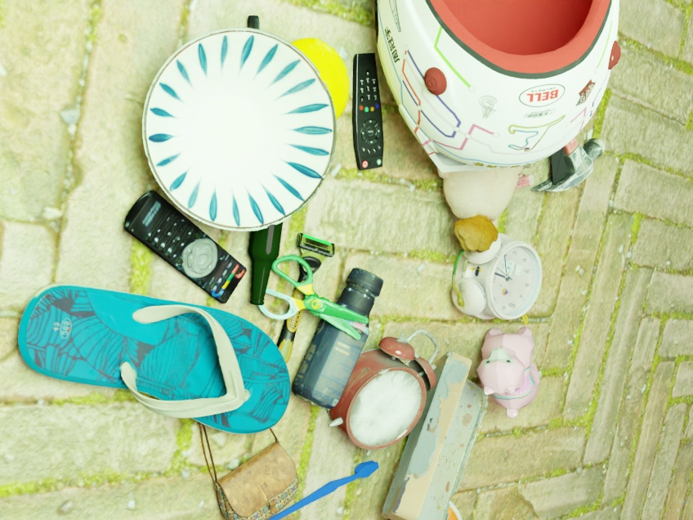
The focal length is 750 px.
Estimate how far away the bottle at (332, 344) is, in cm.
84.1
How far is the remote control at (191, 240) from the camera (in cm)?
72.8
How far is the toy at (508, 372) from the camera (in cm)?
98.0
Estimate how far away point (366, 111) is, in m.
0.826
